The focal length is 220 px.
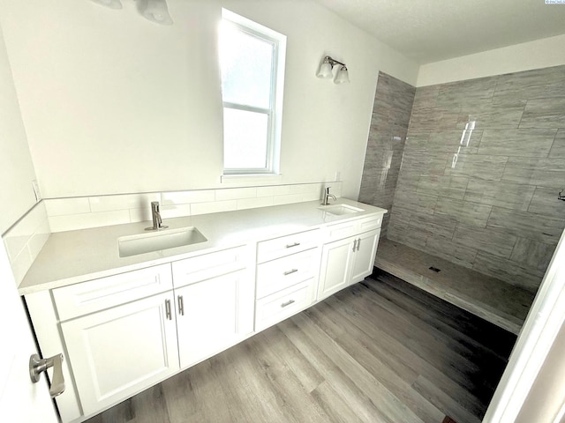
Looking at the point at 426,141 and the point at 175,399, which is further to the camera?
the point at 426,141

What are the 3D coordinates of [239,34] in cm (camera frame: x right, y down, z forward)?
(-33, -136, 171)

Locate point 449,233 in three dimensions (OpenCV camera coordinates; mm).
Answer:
(2204, 285, 2922)

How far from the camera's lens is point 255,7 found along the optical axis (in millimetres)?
1611

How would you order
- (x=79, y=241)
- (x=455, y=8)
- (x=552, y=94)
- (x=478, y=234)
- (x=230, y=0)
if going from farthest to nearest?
(x=478, y=234) > (x=552, y=94) > (x=455, y=8) > (x=230, y=0) > (x=79, y=241)

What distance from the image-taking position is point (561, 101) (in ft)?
6.95

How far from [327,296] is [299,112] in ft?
5.85

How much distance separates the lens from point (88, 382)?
1057 millimetres

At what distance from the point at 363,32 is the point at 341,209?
1.84 m

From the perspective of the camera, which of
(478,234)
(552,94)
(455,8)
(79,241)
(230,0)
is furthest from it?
(478,234)

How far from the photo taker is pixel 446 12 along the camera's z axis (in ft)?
6.05

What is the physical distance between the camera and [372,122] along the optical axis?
2.73m

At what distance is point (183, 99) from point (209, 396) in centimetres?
188

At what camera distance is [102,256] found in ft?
3.50

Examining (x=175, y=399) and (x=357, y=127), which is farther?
(x=357, y=127)

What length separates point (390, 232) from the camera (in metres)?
3.55

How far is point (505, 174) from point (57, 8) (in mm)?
3893

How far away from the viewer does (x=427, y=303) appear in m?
2.30

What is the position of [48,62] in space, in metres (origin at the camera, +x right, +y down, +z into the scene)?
(-1.18, -0.76, 1.12)

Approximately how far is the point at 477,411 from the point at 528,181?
7.55 ft

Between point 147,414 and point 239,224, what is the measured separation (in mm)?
1171

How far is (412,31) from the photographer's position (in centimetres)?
218

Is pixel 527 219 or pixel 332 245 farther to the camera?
pixel 527 219
